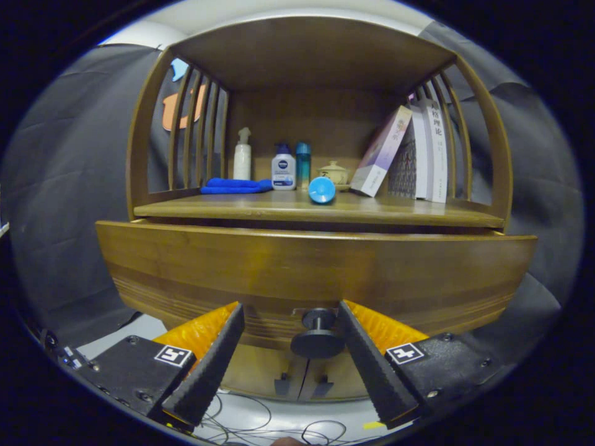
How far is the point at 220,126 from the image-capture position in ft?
1.541

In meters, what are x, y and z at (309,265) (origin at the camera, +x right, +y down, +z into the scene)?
(0.009, 0.034, 0.139)

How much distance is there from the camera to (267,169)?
1.732ft

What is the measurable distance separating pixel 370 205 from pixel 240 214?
152 millimetres

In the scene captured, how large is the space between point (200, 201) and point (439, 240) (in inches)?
11.74

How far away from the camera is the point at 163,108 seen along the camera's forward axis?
0.715m

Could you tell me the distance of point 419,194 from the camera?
0.349m

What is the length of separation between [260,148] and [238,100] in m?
0.211

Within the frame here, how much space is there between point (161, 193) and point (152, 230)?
0.176 metres

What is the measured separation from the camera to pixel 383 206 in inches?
8.92

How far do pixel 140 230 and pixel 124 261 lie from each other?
7.4cm

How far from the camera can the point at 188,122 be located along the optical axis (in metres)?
0.318

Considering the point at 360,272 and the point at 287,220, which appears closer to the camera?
the point at 360,272

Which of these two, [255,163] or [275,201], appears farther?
[255,163]

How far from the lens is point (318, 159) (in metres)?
0.508

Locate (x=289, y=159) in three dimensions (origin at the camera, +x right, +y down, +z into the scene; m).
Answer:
(-0.018, -0.181, 0.472)

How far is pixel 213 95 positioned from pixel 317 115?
29.5cm

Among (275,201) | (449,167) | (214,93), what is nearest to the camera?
(275,201)

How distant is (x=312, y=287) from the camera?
0.144 metres

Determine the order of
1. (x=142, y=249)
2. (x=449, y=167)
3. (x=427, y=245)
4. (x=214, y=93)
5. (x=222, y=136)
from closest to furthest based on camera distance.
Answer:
(x=427, y=245)
(x=142, y=249)
(x=449, y=167)
(x=214, y=93)
(x=222, y=136)

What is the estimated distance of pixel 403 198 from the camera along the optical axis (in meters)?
0.363

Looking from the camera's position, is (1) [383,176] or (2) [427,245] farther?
(1) [383,176]

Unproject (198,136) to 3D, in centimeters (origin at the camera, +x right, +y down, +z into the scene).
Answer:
(-21.9, -22.4, 36.7)
